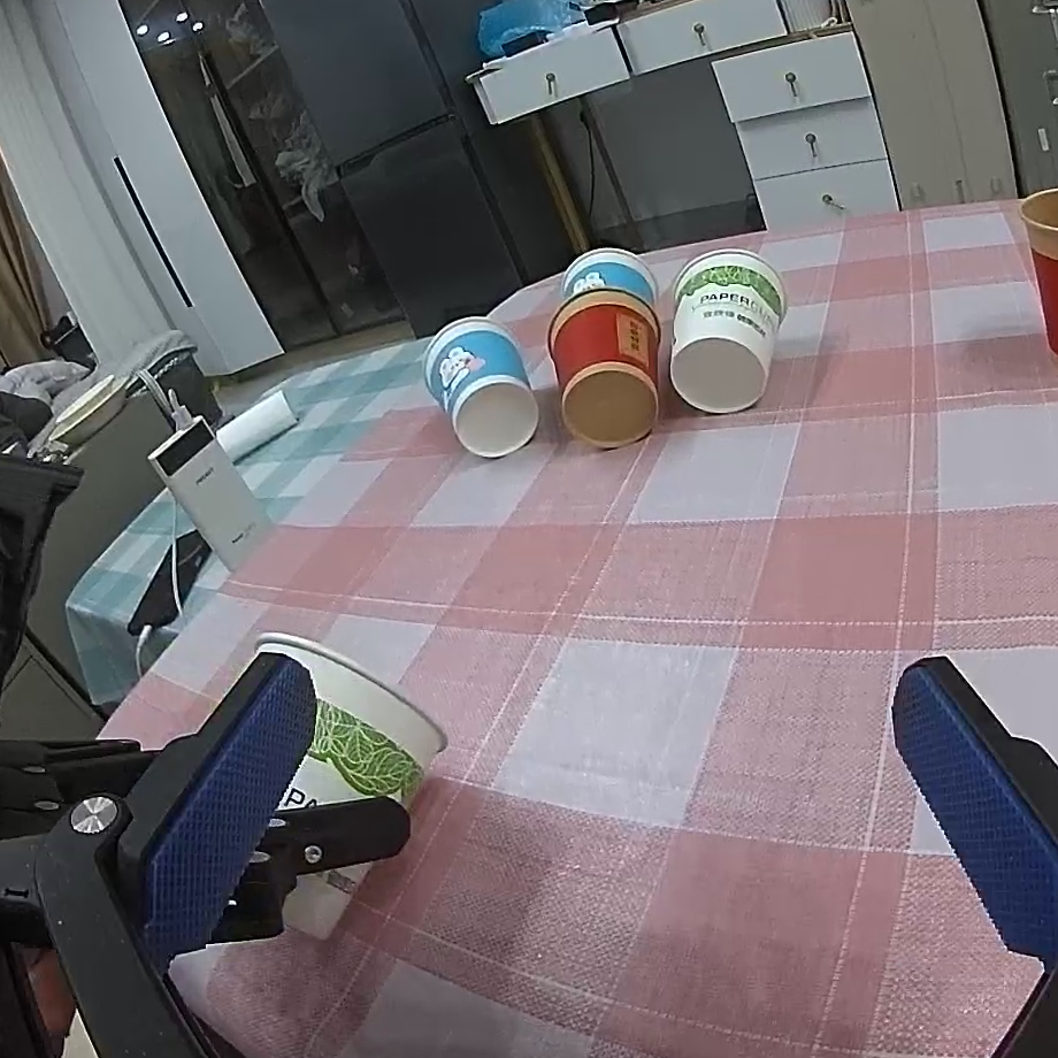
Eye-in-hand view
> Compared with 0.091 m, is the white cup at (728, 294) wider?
No.
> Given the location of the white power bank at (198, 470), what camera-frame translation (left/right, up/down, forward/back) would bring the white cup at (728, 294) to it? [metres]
Left: 0.487 m, down: 0.101 m, forward: 0.265 m.
